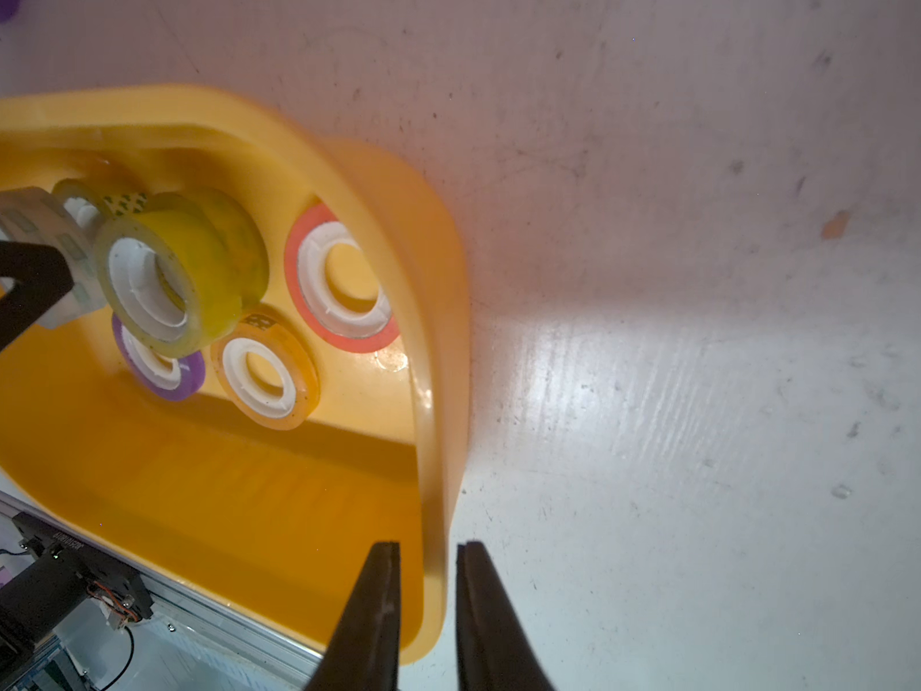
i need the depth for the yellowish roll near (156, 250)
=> About 14.0 cm
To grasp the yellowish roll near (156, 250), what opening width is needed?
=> About 5.2 cm
